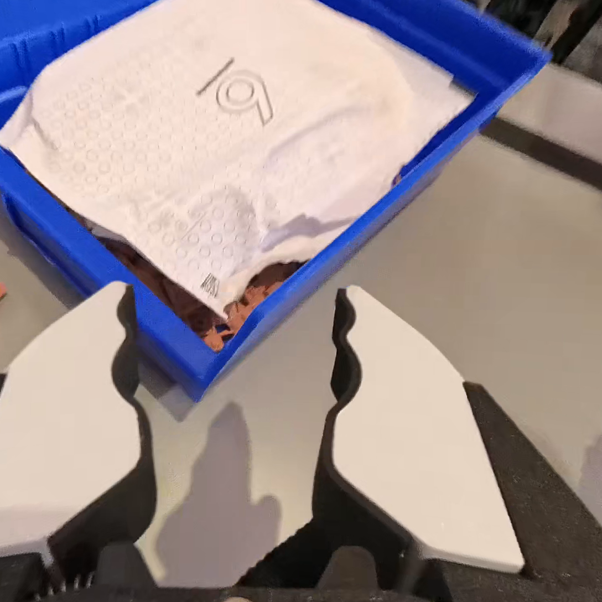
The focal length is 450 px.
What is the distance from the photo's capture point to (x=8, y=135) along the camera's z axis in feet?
0.73

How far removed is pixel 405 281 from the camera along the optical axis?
315 mm

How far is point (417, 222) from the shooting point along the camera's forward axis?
350mm

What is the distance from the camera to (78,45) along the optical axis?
0.816 ft

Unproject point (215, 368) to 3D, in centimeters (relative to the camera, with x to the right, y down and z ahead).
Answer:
(-3.6, 2.7, 17.6)

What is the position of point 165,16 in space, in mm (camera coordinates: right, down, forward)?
(-85, -172, 266)

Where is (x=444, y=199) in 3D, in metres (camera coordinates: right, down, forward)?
(0.106, -0.079, 0.373)

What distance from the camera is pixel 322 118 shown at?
25.4 centimetres

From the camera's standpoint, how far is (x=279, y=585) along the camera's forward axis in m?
0.20

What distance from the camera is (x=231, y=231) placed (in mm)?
213

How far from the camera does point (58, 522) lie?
5.8cm

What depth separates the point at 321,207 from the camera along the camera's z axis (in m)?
0.23
